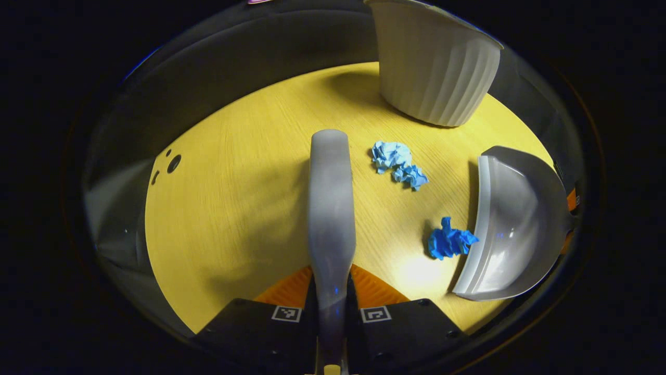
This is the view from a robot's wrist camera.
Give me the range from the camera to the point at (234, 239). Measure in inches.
7.0 in.
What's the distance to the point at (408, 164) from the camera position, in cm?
19.0 cm.
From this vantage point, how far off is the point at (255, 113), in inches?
11.5 in.
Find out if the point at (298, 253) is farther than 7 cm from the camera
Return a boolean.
True
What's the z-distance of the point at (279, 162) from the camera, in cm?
22.4 cm.
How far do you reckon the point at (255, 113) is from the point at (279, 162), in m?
0.181 m.
